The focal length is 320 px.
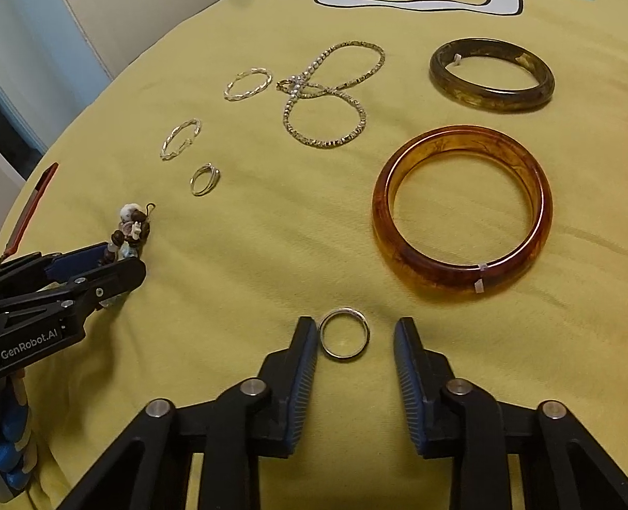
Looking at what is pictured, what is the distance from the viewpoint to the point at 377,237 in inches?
4.93

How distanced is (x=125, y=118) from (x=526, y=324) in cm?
39.6

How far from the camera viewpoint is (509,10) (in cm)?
18.0

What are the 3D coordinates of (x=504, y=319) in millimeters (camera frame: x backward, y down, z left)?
(-95, 23, -65)

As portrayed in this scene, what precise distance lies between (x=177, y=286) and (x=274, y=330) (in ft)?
0.20

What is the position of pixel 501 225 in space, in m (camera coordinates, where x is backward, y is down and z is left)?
(-0.109, -0.011, -0.072)

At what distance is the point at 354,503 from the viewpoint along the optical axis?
0.09 meters

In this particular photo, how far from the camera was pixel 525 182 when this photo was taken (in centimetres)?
11.0

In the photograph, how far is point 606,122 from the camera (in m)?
0.11

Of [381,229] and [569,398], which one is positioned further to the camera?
[381,229]

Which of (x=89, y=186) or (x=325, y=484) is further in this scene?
(x=89, y=186)

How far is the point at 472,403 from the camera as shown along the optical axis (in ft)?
0.22

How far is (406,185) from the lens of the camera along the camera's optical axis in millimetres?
131

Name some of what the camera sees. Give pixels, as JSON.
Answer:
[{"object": "plain ring", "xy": [344, 335]}]

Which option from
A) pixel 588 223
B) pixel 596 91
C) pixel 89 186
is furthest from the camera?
pixel 89 186

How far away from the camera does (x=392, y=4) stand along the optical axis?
0.750 ft

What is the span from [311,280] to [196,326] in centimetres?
5.8

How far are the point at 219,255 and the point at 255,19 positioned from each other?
0.34 meters
